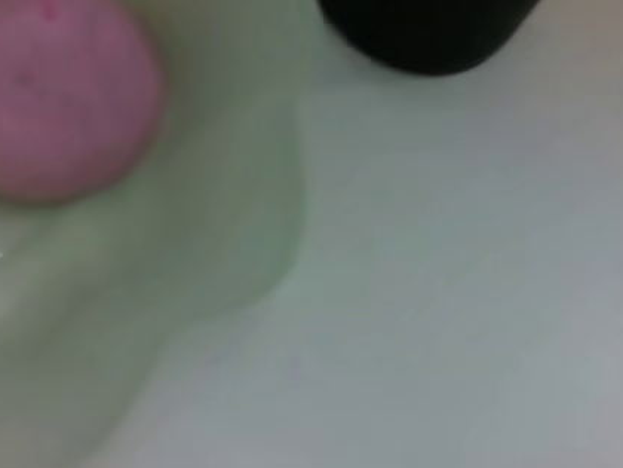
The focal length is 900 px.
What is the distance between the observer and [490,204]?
0.31 metres

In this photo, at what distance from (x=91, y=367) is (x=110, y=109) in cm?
7.4

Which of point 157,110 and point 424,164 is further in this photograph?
point 424,164

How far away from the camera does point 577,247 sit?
1.036ft

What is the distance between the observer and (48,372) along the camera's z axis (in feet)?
0.82

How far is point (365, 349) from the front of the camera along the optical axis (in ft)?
0.93

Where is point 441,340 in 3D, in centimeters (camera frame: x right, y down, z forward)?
(4.1, 3.4, 29.0)

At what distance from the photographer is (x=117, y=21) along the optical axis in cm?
25.8

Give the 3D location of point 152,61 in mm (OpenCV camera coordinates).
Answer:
(-48, -52, 269)

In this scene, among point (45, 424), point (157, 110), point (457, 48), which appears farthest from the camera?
point (457, 48)

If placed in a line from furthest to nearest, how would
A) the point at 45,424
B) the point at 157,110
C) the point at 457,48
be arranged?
the point at 457,48 → the point at 157,110 → the point at 45,424

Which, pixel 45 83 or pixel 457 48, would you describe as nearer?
pixel 45 83

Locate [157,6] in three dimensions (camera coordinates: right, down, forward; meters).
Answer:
(-0.050, -0.075, 0.296)

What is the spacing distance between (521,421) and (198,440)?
0.10 meters

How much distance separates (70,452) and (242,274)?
0.240 feet

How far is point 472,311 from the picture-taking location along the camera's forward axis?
29.7 cm

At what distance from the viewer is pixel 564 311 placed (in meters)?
0.30

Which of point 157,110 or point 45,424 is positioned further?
point 157,110

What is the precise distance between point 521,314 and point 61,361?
14.8 cm

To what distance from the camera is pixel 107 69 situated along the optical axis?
0.25 meters

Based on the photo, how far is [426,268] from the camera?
0.979 ft

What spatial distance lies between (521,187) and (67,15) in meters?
0.16

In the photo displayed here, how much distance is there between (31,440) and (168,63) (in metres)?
0.13
